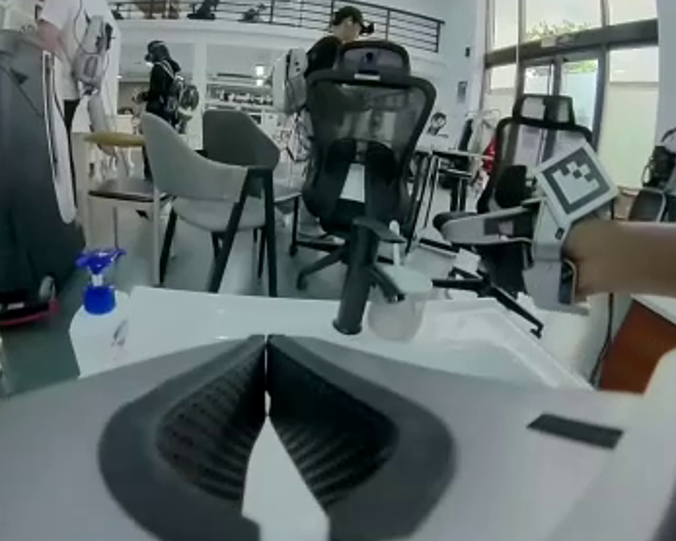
<question>What is the Euclidean distance between the surface at (493, 10) and the surface at (412, 316), in mm?</question>
<answer>6591 mm</answer>
<question>Which one is less deep in the scene, the surface at (236, 113) or the surface at (528, 271)?</question>
<answer>The surface at (528, 271)</answer>
<question>For this image, determine the depth of the surface at (491, 397). Report lengths in mm.</question>
<answer>79 mm</answer>
<question>How far away does the surface at (501, 111) sit from the point where this was shot, in mm?</question>
<answer>4508 mm</answer>
<question>Distance of the surface at (493, 10) from the lens, in mm?</question>
<answer>4050 mm</answer>
<question>Depth-wise, which is further back, the surface at (115, 137) or the surface at (412, 316)?</question>
<answer>The surface at (115, 137)</answer>
<question>Measure the straight-line distance from the surface at (236, 113) to the surface at (528, 271). Report lengths in mm.</question>
<answer>1140 mm</answer>
